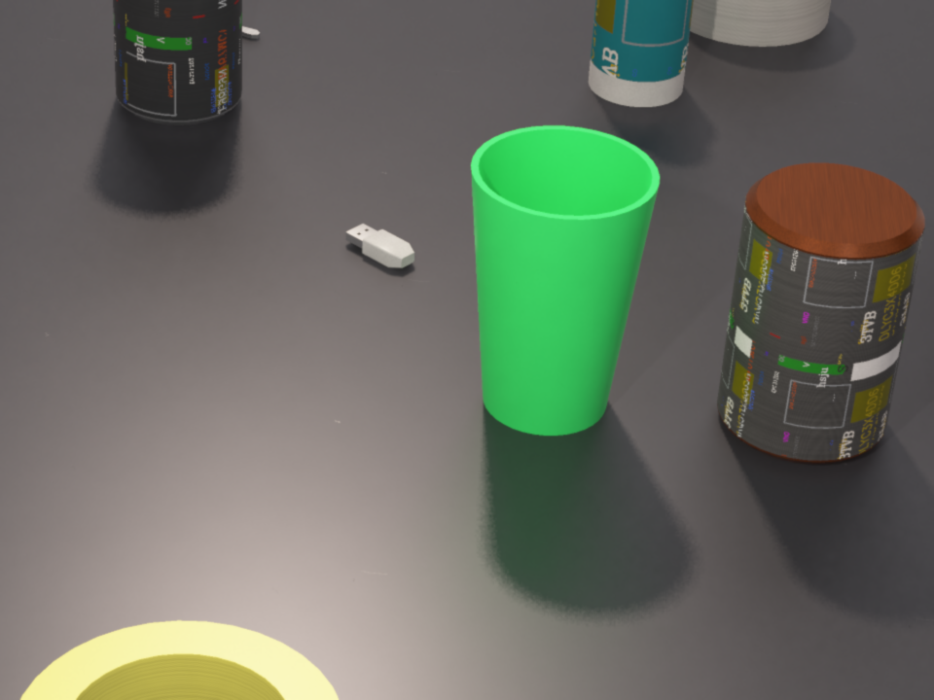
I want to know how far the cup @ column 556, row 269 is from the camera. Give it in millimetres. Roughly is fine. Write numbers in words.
Nine hundred fifty millimetres.

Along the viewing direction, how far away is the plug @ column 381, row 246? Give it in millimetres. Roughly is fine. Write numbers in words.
One thousand one hundred twelve millimetres.

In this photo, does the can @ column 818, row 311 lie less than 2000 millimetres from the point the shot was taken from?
Yes.

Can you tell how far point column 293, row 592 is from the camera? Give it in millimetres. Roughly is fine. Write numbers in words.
Nine hundred eleven millimetres.

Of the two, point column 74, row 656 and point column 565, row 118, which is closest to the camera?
Point column 74, row 656.

